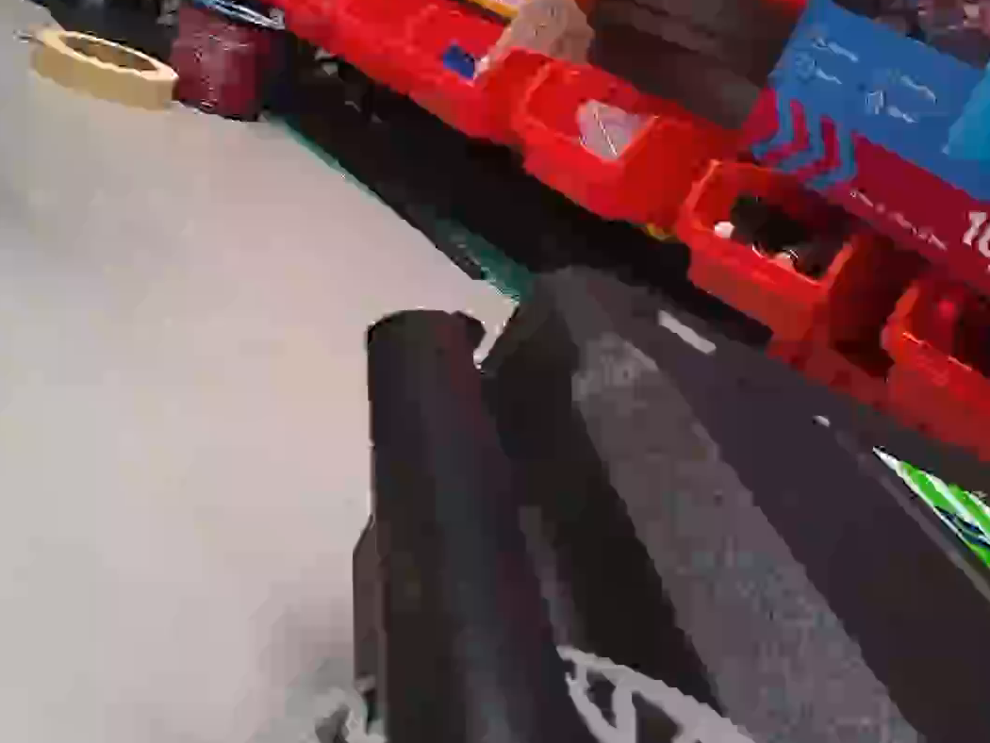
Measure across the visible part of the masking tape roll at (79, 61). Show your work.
Actual size ≈ 11.2 cm
Edges: (32, 44), (172, 93)
Size in the image = √((172 - 32)² + (93 - 44)²) = 148 px
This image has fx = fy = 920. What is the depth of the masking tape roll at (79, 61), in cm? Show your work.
Depth = focal length · actual size / size in the image = 920 · 11.2 / 148 = 69.6 cm
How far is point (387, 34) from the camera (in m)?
0.738
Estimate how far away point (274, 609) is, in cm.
27.0
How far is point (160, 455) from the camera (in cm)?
31.5
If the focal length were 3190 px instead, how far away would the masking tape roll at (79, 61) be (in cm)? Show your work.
Depth = focal length · actual size / size in the image = 3190 · 11.2 / 148 = 241.4 cm
